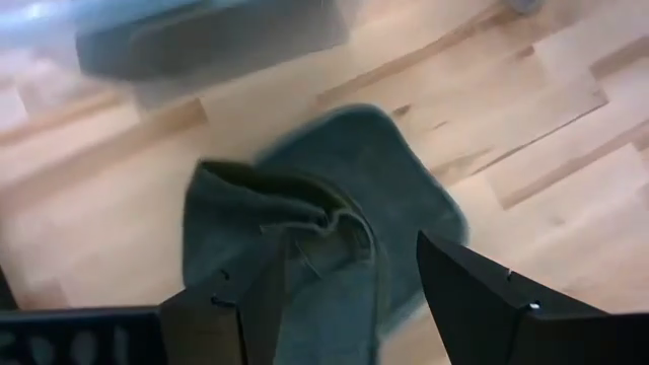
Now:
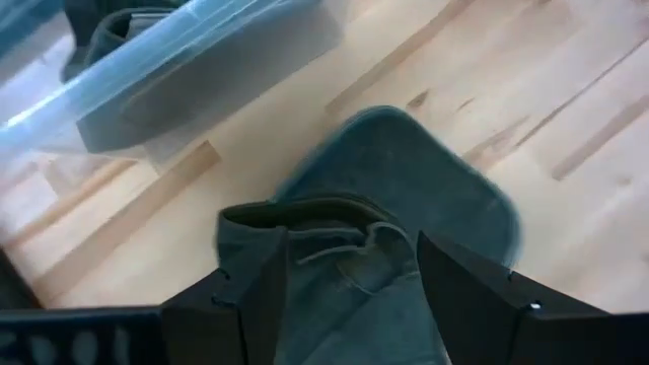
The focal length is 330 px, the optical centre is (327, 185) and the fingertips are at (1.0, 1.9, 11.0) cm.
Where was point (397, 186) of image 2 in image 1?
[366, 180]
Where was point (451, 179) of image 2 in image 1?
[415, 187]
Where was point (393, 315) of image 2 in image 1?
[339, 300]
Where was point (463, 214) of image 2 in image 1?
[420, 219]
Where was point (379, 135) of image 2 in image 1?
[362, 130]
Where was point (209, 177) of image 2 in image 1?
[191, 134]
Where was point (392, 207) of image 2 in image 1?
[358, 198]
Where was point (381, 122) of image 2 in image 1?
[366, 119]
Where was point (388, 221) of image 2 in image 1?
[353, 210]
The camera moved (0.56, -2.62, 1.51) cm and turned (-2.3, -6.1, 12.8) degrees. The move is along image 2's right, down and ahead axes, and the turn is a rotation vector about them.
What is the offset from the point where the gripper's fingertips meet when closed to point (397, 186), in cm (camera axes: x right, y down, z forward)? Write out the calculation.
Match in image 1: (366, 180)
Lens distortion: small
Without the rotation = (366, 180) rotated by (2.3, 6.1, -12.8) degrees = (398, 154)
Shift in y = 154 - 186 = -32 px
Pixels from centre = 154 - 185 = -31 px
Depth = (focal length * move down - pixels from centre * move ahead) / shift = (330 * (-2.62) - (-31) * 1.51) / (-32) = (-864.6 - (-46.81)) / (-32) = -817.79 / (-32) = 25.6 cm
Right of the camera = (x - centre x) * depth / focal length = (397 - 327) * 25.6 / 330 = 5.4 cm
Down from the camera = (y - centre y) * depth / focal length = (186 - 185) * 25.6 / 330 = 0.1 cm
Offset = (right, down, depth) - fingertips = (5.4, 0.1, 25.6) - (1.0, 1.9, 11.0) = (4.4, -1.8, 14.6) cm
Between the fingers? no
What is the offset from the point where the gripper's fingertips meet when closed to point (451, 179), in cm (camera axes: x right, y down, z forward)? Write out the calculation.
Match in image 1: (415, 187)
Lens distortion: small
Without the rotation = (415, 187) rotated by (2.3, 6.1, -12.8) degrees = (450, 149)
Shift in y = 149 - 179 = -30 px
Pixels from centre = 149 - 185 = -36 px
Depth = (focal length * move down - pixels from centre * move ahead) / shift = (330 * (-2.62) - (-36) * 1.51) / (-30) = (-864.6 - (-54.36)) / (-30) = -810.24 / (-30) = 27.0 cm
Right of the camera = (x - centre x) * depth / focal length = (451 - 327) * 27.0 / 330 = 10.1 cm
Down from the camera = (y - centre y) * depth / focal length = (179 - 185) * 27.0 / 330 = -0.5 cm
Offset = (right, down, depth) - fingertips = (10.1, -0.5, 27.0) - (1.0, 1.9, 11.0) = (9.1, -2.4, 16.0) cm
Between the fingers? no
